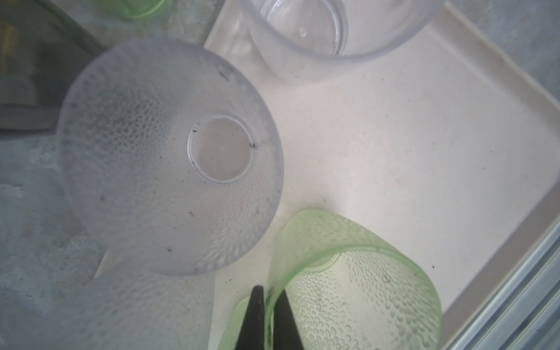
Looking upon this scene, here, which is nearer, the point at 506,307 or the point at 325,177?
the point at 325,177

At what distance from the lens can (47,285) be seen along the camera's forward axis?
0.156 m

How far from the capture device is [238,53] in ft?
0.436

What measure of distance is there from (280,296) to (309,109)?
109 millimetres

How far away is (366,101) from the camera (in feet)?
0.473

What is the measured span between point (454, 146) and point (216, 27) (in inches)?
7.06

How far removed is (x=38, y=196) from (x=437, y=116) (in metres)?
0.296

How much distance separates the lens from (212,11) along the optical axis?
0.131 meters

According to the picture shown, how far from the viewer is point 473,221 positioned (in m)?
0.165

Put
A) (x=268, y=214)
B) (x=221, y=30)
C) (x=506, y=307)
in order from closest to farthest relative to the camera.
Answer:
(x=268, y=214) → (x=221, y=30) → (x=506, y=307)

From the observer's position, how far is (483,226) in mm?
166

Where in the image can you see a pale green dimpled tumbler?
[362,293]

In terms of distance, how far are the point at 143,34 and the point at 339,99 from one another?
13.5 cm

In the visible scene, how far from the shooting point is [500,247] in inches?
6.68

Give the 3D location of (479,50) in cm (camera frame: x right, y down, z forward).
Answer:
(12.9, -7.5, 13.8)

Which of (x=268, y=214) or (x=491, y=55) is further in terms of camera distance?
(x=491, y=55)

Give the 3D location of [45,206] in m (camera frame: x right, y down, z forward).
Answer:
(-0.177, 0.022, 0.145)

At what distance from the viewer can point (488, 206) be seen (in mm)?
163
